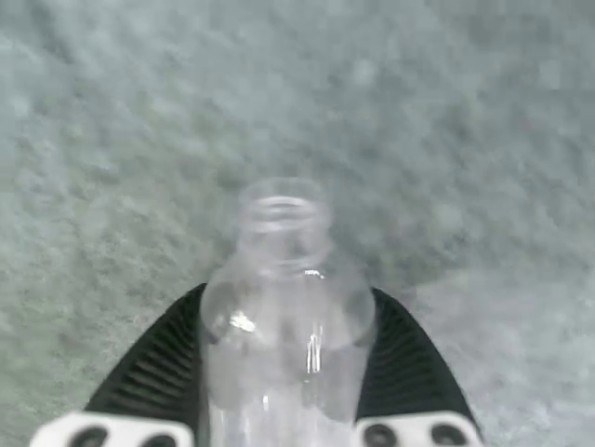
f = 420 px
The range offset of point (128, 318) beyond point (499, 60) is 35 mm.
Between point (79, 401) and point (231, 279), the one that lies farther from the camera is point (79, 401).
The range from the camera to point (361, 52) is 91 mm.
The distance from point (499, 60) to point (146, 313) is 113 mm.
From where the picture was taken, point (146, 313) is about 125 mm away.
The depth of point (389, 40) is 90 mm.
Point (128, 318) and point (79, 401) sit about 42 mm from each other.
